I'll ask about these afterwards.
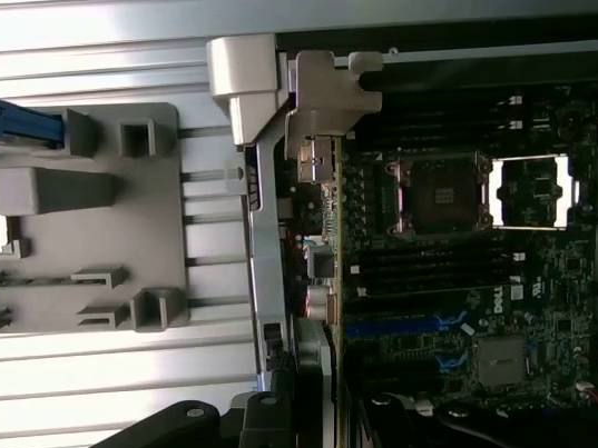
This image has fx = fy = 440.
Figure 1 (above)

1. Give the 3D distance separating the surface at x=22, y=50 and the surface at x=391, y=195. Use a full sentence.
The segment joining the surface at x=22, y=50 and the surface at x=391, y=195 has a length of 0.355m.
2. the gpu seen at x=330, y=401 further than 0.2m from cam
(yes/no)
No.
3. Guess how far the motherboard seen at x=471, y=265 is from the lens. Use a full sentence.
The depth of the motherboard seen at x=471, y=265 is 0.399m.
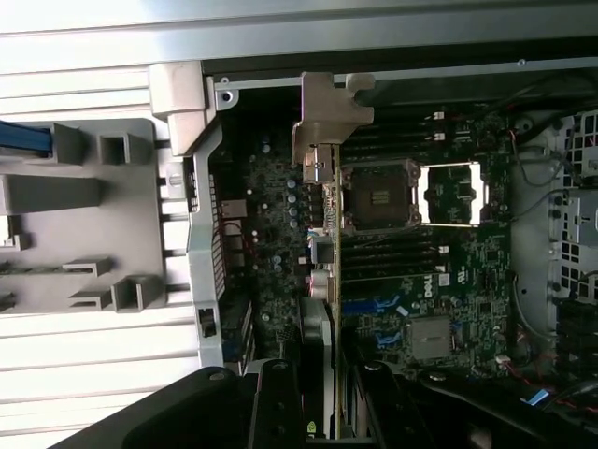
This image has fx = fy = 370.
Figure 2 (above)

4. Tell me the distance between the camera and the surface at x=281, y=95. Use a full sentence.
The estimated depth of the surface at x=281, y=95 from the camera is 0.256m.
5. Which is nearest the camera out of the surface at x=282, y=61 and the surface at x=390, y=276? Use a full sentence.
Between the surface at x=282, y=61 and the surface at x=390, y=276, the one more in the foreground is the surface at x=282, y=61.
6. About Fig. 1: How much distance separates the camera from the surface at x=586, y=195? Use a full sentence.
The camera sees the surface at x=586, y=195 at a depth of 0.403m.
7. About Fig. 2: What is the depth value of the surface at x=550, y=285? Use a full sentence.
The distance between the lens and the surface at x=550, y=285 is 0.425m.
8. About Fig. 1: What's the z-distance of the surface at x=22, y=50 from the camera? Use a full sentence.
Measured from the camera, the surface at x=22, y=50 is 0.389m away.
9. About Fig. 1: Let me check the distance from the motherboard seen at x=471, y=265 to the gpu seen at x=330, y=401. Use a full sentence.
The motherboard seen at x=471, y=265 and the gpu seen at x=330, y=401 sit about 0.303m from each other.
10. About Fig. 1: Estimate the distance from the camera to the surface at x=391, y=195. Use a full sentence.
Measured from the camera, the surface at x=391, y=195 is 0.393m away.
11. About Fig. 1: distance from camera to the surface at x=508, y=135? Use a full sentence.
Seen from the camera, the surface at x=508, y=135 lies at a depth of 0.391m.
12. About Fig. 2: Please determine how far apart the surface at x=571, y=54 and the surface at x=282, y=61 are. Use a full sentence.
In the real scene, the surface at x=571, y=54 and the surface at x=282, y=61 are separated by 0.184m, point to point.
